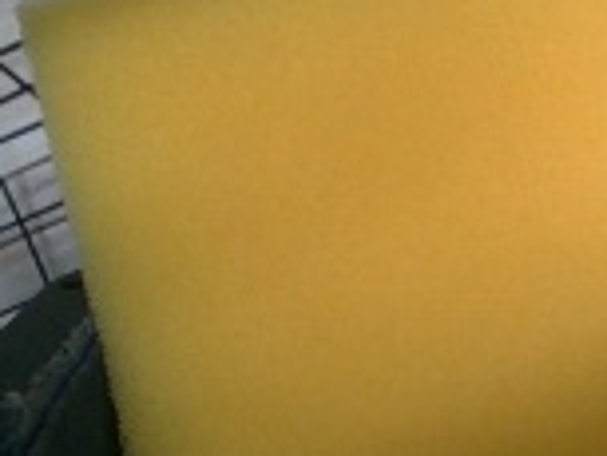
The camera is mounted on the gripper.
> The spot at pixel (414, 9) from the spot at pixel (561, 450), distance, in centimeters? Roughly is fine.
roughly 4 centimeters
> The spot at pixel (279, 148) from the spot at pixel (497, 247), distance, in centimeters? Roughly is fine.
roughly 2 centimeters
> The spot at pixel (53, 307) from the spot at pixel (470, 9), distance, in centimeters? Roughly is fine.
roughly 5 centimeters
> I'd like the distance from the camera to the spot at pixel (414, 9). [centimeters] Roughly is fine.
8 centimeters from the camera.
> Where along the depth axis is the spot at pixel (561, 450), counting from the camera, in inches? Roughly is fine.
3 inches or so.
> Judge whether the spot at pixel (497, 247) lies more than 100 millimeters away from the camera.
No.
